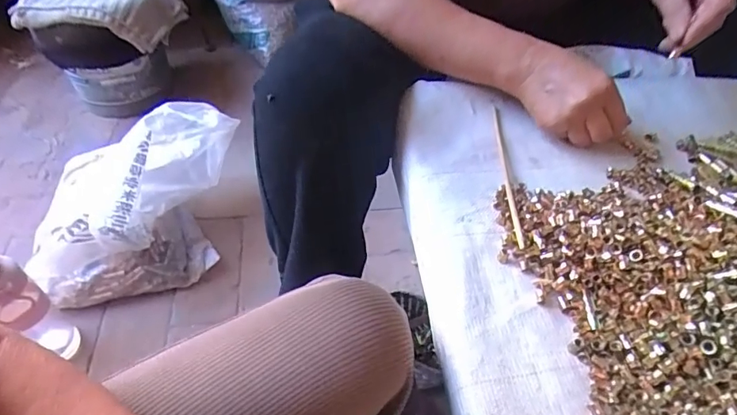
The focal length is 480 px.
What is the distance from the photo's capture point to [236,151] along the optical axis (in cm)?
115.4

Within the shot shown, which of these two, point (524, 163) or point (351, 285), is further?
point (524, 163)

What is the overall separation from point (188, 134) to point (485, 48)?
0.555 m

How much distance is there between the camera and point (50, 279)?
2.701 ft

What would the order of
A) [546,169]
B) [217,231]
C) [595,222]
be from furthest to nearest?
[217,231]
[546,169]
[595,222]

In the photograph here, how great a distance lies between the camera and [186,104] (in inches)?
33.58

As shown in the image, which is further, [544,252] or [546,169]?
[546,169]

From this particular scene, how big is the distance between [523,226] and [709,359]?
164 millimetres

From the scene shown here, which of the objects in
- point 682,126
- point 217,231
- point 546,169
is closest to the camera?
point 546,169

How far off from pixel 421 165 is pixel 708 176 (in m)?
0.289

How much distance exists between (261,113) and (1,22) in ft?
3.940

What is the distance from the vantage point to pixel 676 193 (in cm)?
47.9

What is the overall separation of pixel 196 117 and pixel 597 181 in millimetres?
669

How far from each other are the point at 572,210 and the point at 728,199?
0.537 feet

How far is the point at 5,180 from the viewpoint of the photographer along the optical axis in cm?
103.5

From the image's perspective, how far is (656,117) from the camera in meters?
0.564

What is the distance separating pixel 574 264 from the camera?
1.322 feet

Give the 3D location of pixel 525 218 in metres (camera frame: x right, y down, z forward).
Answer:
(0.142, 0.010, 0.436)

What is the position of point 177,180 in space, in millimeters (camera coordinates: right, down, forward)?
(-356, -51, 904)

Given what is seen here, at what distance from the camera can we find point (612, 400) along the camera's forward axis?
0.339 meters

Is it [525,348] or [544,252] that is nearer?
[525,348]

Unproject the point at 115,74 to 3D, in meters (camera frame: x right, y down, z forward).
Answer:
(-0.554, -0.291, 1.060)

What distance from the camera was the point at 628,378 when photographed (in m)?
0.346
